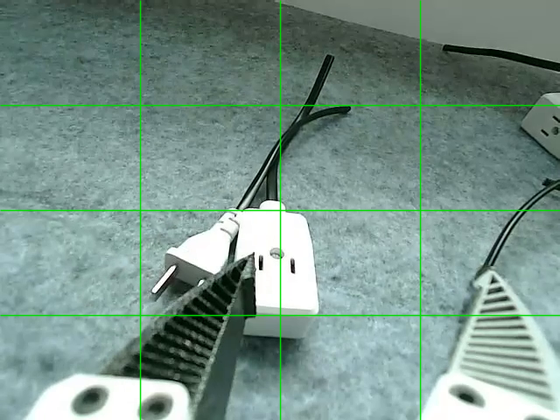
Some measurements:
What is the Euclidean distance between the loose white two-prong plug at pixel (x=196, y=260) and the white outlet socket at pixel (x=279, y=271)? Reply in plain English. About 0.032 m, straight-line.
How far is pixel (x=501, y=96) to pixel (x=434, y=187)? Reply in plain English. ~0.160 m
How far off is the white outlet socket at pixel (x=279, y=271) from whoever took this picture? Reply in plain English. It's 0.142 m away.
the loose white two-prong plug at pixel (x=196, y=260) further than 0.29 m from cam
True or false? False
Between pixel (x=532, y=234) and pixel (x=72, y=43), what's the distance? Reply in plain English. About 0.305 m.
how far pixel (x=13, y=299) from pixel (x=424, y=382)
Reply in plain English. The distance is about 0.149 m.
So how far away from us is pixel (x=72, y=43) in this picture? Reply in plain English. It's about 0.263 m away.
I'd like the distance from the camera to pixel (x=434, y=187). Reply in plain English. I'd say 0.229 m.
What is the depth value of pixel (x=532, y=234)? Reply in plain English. About 0.216 m.
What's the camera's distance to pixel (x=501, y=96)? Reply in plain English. Roughly 0.330 m.
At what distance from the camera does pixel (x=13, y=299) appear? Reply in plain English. That's 0.138 m.
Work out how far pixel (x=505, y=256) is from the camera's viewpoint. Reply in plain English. 0.200 m or so.
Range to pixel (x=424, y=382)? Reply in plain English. It's 0.145 m away.
